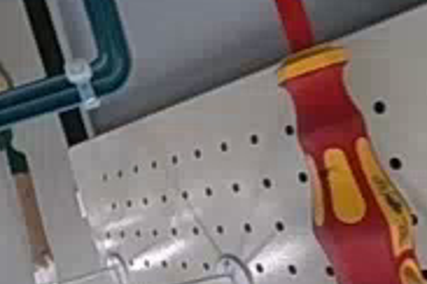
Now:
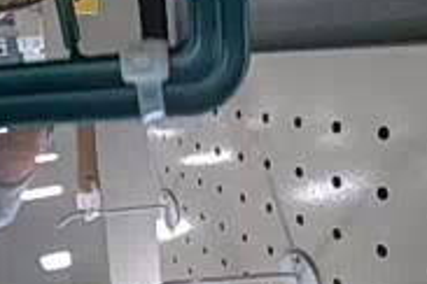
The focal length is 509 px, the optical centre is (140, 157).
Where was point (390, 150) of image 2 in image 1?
[262, 149]
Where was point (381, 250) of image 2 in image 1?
[279, 225]
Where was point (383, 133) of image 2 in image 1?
[254, 139]
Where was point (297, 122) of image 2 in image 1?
[197, 153]
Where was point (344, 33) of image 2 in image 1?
[213, 84]
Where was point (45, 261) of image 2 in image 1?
out of view
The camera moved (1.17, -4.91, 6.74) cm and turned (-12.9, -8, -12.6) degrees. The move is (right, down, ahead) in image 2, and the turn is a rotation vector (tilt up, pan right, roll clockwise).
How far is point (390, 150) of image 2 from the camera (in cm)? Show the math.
Match in image 1: (262, 149)
Lens distortion: small
With the camera's turn undone = (262, 149) rotated by (12.9, 8, 12.6) degrees = (356, 67)
Parallax in y = 67 - 150 = -83 px
Pixels from centre = 67 - 157 = -90 px
Depth = (focal length * move down - pixels from centre * move ahead) / parallax = (509 * (-4.91) - (-90) * 6.74) / (-83) = (-2499.19 - (-606.6)) / (-83) = -1892.59 / (-83) = 22.8 cm
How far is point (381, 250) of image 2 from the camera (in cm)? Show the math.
Match in image 1: (279, 225)
Lens distortion: small
With the camera's turn undone = (279, 225) rotated by (12.9, 8, 12.6) degrees = (350, 149)
Parallax in y = 149 - 250 = -101 px
Pixels from centre = 149 - 157 = -8 px
Depth = (focal length * move down - pixels from centre * move ahead) / parallax = (509 * (-4.91) - (-8) * 6.74) / (-101) = (-2499.19 - (-53.92)) / (-101) = -2445.27 / (-101) = 24.2 cm
